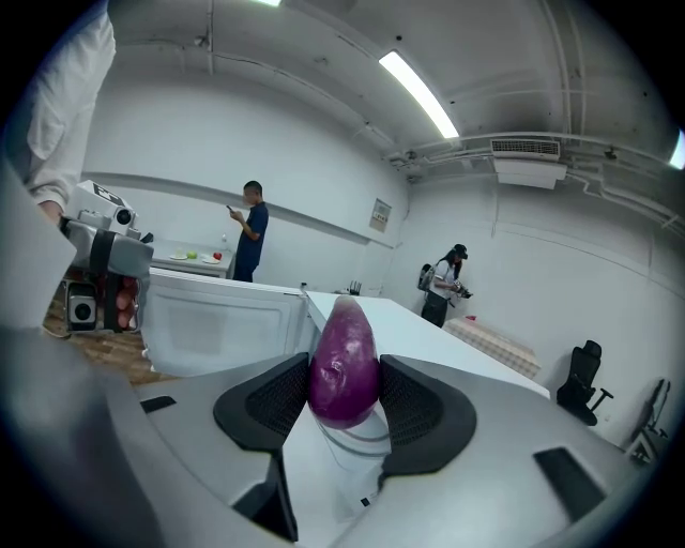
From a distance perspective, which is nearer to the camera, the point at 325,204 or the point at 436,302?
the point at 436,302

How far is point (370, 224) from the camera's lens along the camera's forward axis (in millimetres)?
2955

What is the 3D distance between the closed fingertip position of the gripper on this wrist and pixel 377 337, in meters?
0.141

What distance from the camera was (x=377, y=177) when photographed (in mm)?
2695

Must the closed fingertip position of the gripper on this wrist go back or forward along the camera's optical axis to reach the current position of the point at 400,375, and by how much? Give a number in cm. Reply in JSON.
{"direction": "back", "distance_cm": 3.0}

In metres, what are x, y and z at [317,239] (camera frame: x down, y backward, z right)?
(-0.621, -2.577, -0.428)

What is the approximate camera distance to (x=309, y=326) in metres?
0.354

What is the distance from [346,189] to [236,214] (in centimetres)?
178.8

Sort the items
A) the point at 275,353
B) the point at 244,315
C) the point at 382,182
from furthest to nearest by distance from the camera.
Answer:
the point at 382,182 → the point at 275,353 → the point at 244,315

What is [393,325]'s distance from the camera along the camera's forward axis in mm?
291

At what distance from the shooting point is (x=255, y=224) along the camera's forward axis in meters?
1.462

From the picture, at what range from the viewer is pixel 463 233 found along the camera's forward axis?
2.304 metres

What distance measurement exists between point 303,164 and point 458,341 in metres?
2.618

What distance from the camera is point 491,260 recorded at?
1939 mm

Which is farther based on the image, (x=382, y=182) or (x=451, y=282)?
(x=382, y=182)

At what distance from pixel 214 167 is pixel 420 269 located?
3.641 metres

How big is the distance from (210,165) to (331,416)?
2606 millimetres

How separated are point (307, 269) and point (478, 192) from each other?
3.215 m

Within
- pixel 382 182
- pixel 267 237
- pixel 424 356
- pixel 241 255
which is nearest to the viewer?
pixel 424 356

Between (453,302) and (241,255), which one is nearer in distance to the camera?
(241,255)

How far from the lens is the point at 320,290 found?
9.485 ft

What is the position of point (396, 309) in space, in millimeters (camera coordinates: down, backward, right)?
(85, -404, 137)

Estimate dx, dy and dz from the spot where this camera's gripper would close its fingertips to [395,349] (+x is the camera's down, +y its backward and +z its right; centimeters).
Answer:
(4.7, -10.1, 7.9)

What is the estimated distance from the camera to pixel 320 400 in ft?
0.249

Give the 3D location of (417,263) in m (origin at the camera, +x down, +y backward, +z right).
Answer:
(-0.263, -2.989, 1.454)

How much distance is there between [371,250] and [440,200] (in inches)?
65.93

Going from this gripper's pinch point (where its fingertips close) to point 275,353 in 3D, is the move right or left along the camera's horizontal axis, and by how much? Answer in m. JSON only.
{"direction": "left", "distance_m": 0.153}
